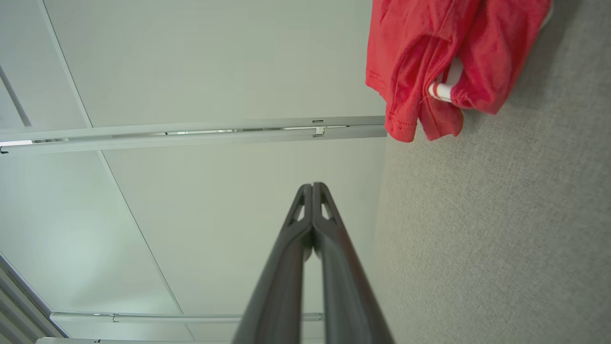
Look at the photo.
Q1. Distance of pixel (431, 275) from the lens?
A1. Around 9.2 inches.

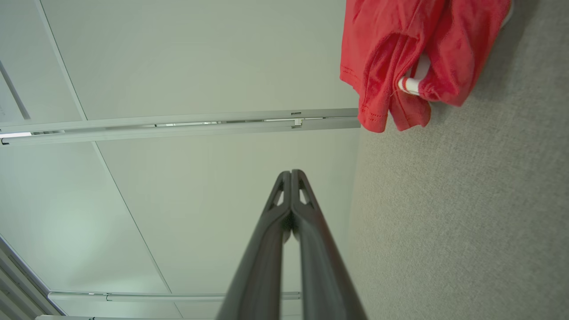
Q2. Distance of pixel (506, 123) from the lens?
A2. Around 4.7 inches.

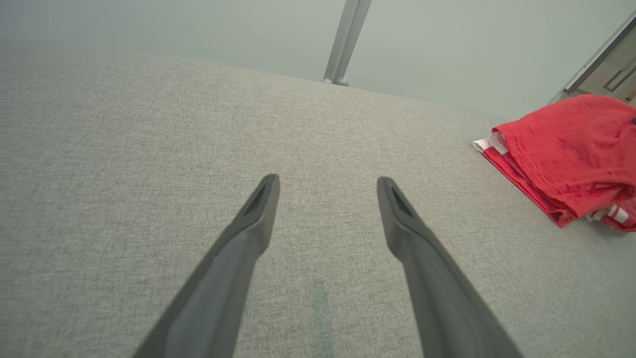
Q3. Distance of pixel (62, 239) from the lens?
A3. Around 5.0 inches.

